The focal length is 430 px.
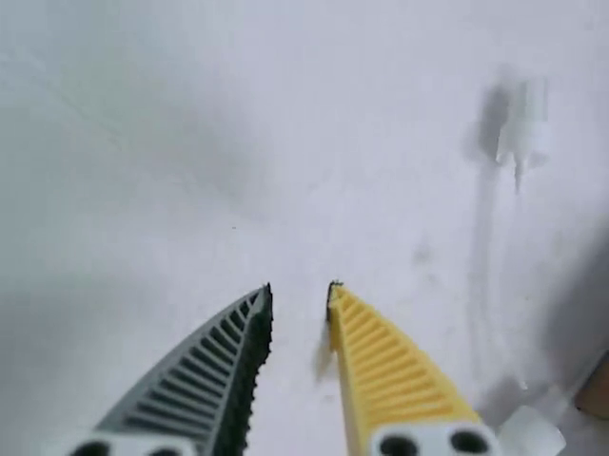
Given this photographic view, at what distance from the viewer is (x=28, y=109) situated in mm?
196

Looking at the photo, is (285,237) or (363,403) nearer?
(363,403)

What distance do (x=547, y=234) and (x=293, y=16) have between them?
0.576ft

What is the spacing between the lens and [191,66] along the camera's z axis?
210mm

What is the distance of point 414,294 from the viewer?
0.704ft

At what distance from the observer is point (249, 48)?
215mm

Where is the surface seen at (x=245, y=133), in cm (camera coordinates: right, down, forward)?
(-3.0, -4.7, 21.1)

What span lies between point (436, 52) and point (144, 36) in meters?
0.150

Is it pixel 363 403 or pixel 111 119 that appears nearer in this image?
pixel 363 403

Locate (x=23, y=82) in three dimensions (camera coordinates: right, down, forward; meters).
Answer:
(-0.130, -0.068, 0.197)

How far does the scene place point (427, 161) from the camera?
22.4 cm

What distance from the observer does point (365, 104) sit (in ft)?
0.728

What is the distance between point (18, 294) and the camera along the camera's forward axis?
0.611ft

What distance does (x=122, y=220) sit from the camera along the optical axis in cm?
19.7

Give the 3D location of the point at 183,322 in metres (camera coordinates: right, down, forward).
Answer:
(-0.056, 0.043, 0.196)

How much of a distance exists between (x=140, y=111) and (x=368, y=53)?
0.390 ft

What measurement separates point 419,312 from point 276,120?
0.391ft

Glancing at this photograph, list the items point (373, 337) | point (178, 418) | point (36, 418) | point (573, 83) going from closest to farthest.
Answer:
1. point (178, 418)
2. point (373, 337)
3. point (36, 418)
4. point (573, 83)

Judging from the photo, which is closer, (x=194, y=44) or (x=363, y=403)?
(x=363, y=403)

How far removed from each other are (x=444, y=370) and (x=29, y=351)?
0.623 ft

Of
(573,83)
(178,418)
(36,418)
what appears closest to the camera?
(178,418)

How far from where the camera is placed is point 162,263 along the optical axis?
0.649ft

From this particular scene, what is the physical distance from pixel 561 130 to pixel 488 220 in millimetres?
69
